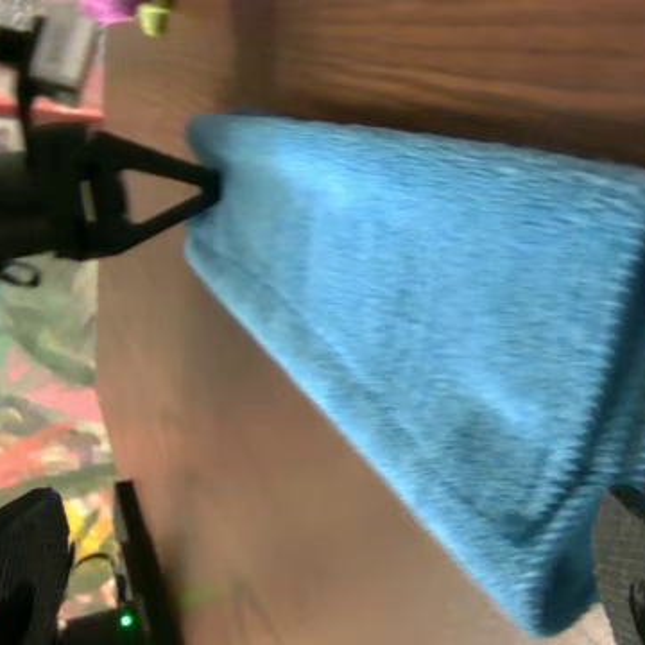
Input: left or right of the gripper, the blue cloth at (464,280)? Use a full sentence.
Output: Compared with the jaws, the blue cloth at (464,280) is off to the right.
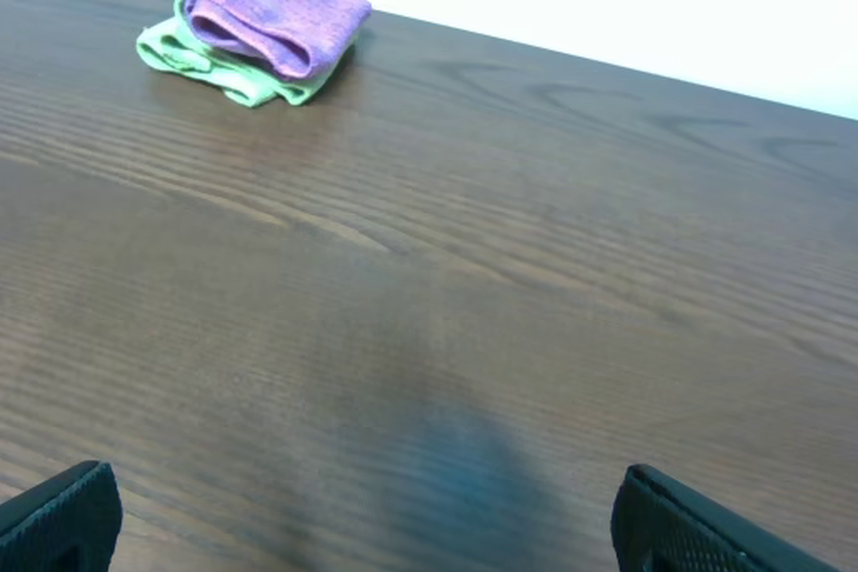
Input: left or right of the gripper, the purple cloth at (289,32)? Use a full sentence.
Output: Compared with the jaws, the purple cloth at (289,32) is off to the left.
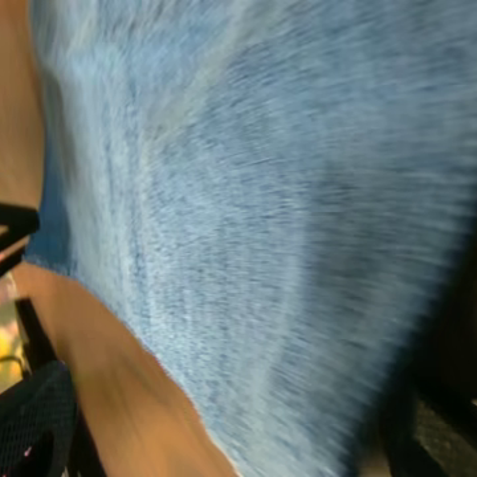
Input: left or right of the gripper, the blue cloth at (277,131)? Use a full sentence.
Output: Compared with the jaws, the blue cloth at (277,131) is off to the right.
